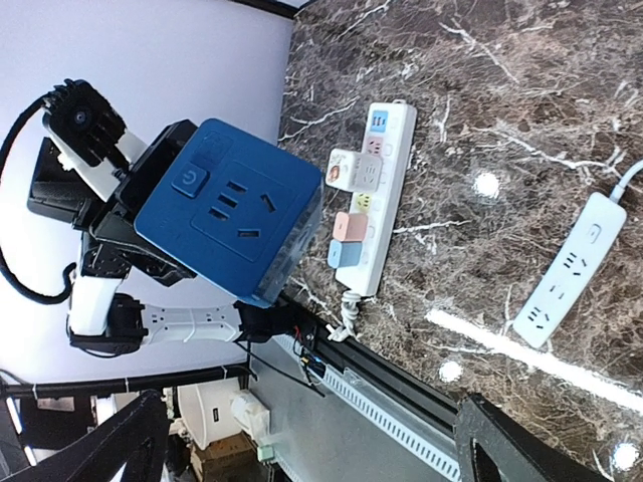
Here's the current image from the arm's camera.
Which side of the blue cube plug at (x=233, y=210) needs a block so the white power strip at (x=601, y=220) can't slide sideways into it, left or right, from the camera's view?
Right
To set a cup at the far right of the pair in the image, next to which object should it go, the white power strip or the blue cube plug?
The white power strip
